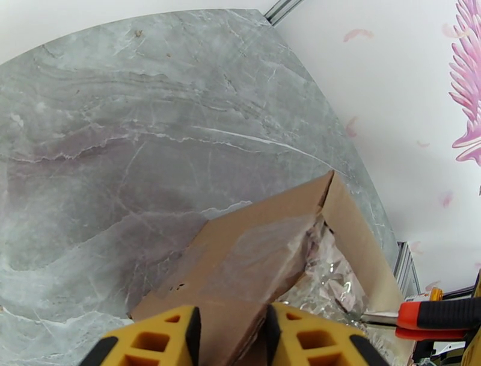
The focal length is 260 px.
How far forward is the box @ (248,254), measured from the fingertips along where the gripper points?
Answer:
51 millimeters along the approach axis.
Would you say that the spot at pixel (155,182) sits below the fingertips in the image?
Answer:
No.
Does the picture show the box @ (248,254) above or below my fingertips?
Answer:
In the picture, the box @ (248,254) is above the fingertips.
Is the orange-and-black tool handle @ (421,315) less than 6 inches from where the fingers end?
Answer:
yes
